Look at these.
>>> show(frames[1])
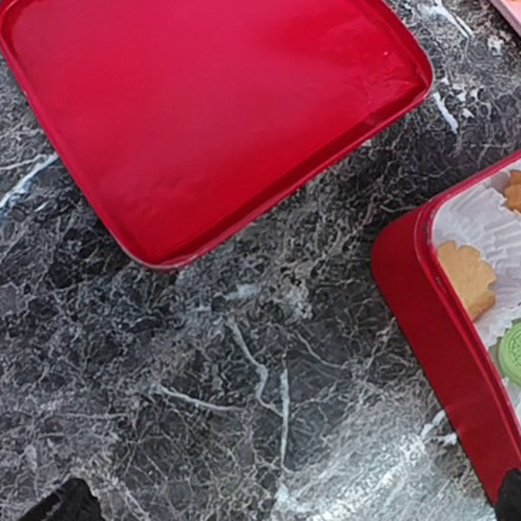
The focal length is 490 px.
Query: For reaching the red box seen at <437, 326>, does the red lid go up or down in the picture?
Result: down
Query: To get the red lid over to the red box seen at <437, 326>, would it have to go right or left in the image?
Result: right
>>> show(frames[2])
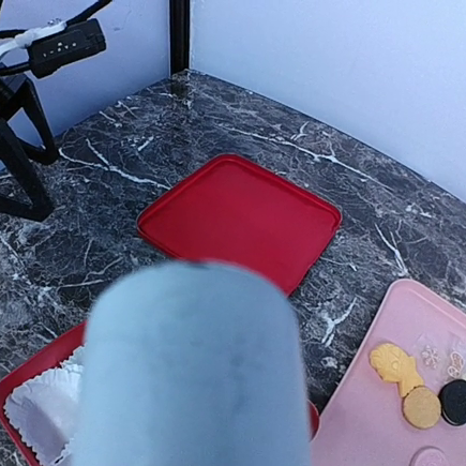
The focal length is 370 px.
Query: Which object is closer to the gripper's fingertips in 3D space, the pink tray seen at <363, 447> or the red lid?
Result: pink tray
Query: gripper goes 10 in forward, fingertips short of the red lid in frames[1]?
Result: No
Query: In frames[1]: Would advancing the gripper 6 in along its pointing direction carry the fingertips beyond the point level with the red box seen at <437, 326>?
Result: Yes
